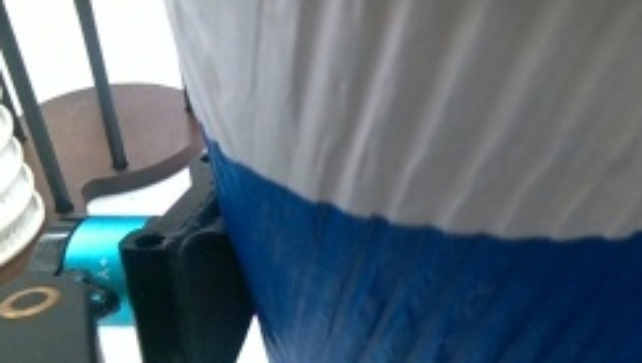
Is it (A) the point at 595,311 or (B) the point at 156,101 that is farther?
(B) the point at 156,101

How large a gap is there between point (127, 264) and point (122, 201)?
9.61 inches

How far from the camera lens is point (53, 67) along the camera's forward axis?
1.446 feet

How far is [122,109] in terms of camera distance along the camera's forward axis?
1.186 ft

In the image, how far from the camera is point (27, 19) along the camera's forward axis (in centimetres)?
51.5

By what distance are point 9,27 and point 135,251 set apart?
196 mm

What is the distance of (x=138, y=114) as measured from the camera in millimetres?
358

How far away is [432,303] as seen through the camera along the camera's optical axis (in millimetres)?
56

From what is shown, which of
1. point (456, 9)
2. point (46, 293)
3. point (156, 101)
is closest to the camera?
point (456, 9)

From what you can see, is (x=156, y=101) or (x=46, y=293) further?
(x=156, y=101)

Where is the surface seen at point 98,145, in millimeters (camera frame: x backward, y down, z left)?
(-329, -19, 118)

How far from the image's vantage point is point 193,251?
0.08 meters

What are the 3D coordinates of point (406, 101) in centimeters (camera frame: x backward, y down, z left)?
(-4.4, -0.6, -0.7)

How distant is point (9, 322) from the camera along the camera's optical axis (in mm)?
68

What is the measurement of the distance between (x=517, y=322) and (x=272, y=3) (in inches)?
1.48

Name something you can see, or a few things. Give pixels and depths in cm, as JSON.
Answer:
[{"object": "cup", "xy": [482, 182], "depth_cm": 4.6}]

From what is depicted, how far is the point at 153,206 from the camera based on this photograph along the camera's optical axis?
1.003ft

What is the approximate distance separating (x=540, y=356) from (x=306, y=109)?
0.04 metres
